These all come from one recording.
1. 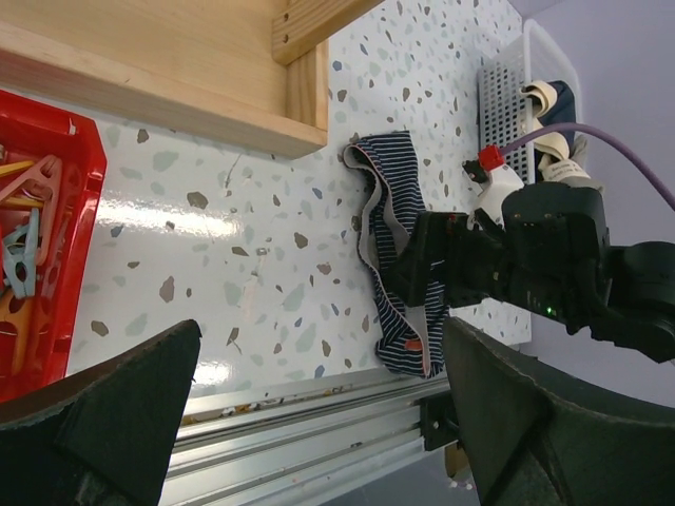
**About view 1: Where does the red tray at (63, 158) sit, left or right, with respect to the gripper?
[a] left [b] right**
a

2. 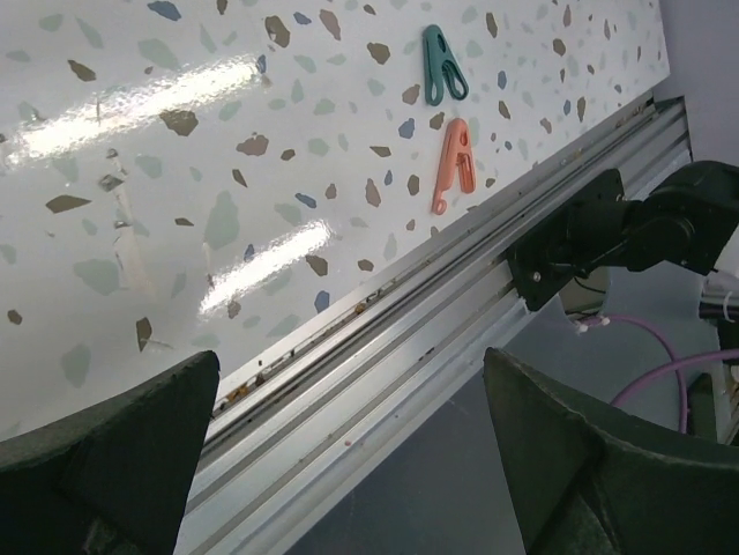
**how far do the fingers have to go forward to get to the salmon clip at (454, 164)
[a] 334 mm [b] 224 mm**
b

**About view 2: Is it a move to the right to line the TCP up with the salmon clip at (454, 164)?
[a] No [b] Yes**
b

